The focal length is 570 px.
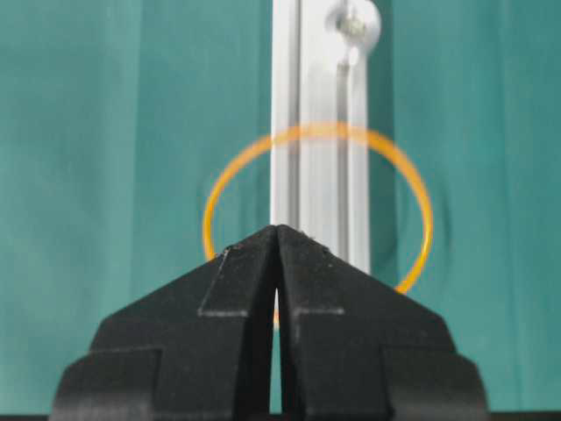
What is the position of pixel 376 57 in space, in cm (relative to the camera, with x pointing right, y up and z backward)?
(6.7, 10.8, -38.3)

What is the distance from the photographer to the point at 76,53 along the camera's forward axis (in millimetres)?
380

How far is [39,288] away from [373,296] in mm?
320

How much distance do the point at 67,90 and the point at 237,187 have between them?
0.130 meters

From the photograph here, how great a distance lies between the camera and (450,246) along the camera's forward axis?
36.9 cm

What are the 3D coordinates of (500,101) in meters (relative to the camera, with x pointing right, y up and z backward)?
(0.150, 0.078, -0.380)

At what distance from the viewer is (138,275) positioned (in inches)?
14.32

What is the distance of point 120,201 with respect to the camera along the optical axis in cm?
36.8

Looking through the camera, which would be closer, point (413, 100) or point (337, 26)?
point (337, 26)

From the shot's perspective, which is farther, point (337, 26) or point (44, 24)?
point (44, 24)

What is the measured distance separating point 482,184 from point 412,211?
50 millimetres

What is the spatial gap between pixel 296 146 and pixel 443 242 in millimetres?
115

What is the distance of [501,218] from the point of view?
371 millimetres

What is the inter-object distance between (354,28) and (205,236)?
0.150m

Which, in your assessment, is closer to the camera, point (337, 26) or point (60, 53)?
point (337, 26)

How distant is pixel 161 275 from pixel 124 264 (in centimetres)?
2.5

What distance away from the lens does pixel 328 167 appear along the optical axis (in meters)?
0.345

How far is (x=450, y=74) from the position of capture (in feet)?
1.253

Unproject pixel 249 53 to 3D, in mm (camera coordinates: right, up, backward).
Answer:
(-18, 110, -381)

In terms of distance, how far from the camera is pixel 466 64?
38.3 centimetres

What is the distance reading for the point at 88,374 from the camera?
7.0 cm
